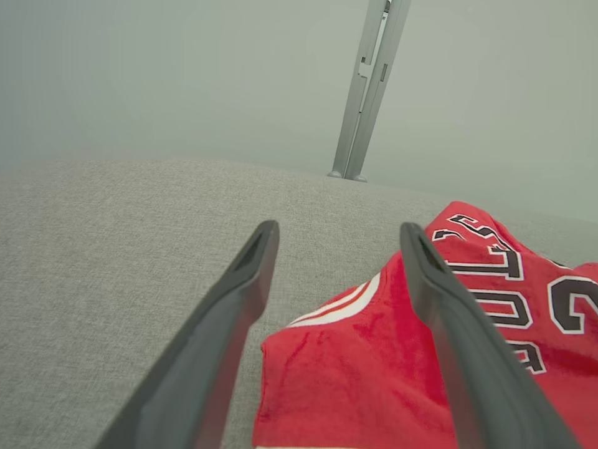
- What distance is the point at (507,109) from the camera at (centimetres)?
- 63.3 centimetres.
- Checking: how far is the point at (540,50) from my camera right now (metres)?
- 0.562 metres.
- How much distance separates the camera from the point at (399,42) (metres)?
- 0.581 metres.
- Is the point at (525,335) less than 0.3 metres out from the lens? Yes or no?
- Yes.
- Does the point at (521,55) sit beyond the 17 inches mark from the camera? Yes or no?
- Yes.
